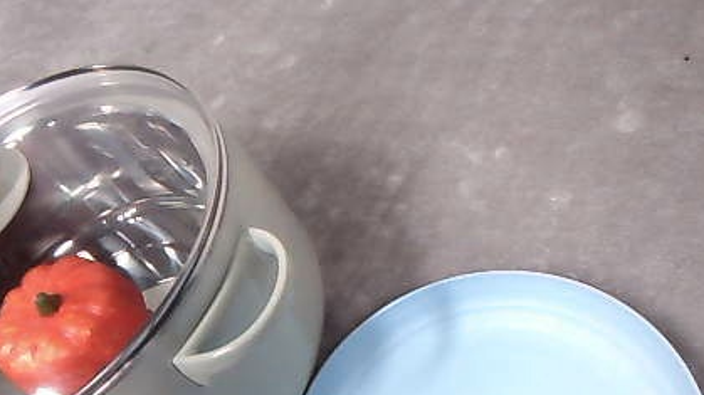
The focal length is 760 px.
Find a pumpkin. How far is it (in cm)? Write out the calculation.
Position in the image: (73, 313)
Edge pixels: (7, 377), (114, 270)
Apparent size = √((114 − 7)² + (377 − 270)²) = 151 px
Real size ≈ 7.4 cm
Depth = focal length × real size / apparent size = 760 × 7.4 / 151 = 37.2 cm
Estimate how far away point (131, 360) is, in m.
0.307
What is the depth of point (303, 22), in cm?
62.1
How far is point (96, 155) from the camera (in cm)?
44.4
